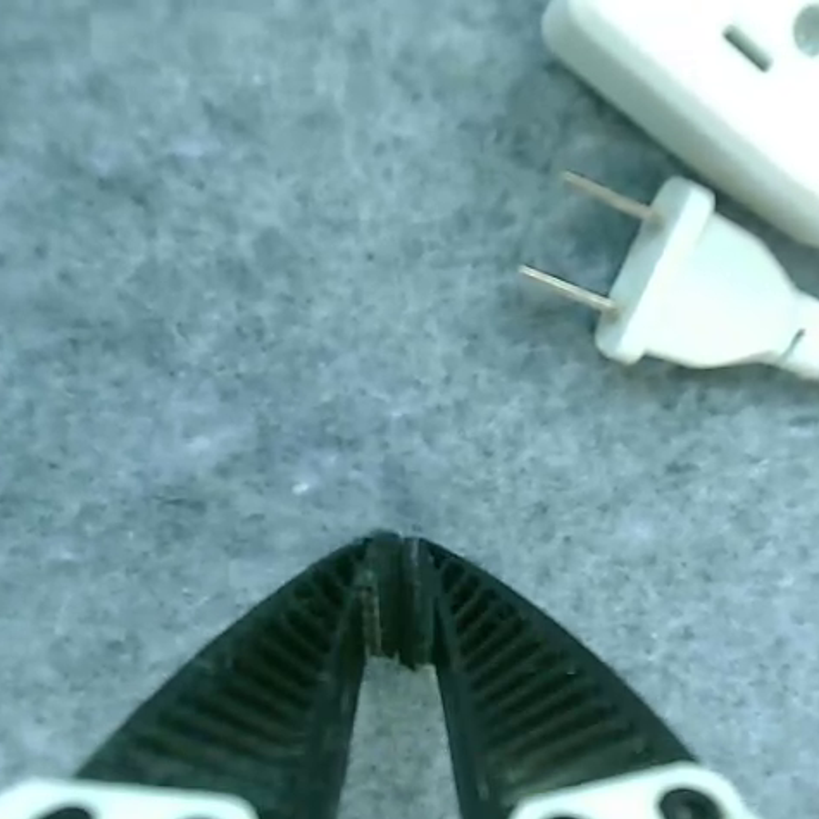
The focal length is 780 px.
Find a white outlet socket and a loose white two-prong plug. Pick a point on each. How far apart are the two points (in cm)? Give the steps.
White outlet socket: at (790, 93), depth ≈ 8.6 cm
Loose white two-prong plug: at (700, 300), depth ≈ 10.0 cm
Offset in the image plane ≈ 2.1 cm
Depth offset = 10.0 - 8.6 = 1.4 cm
Distance = sqrt(offset in the image plane^2 + depth offset^2) = sqrt(2.1^2 + 1.4^2) = 2.5 cm
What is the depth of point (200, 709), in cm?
8.6
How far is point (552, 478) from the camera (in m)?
0.118
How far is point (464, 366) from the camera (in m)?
0.113
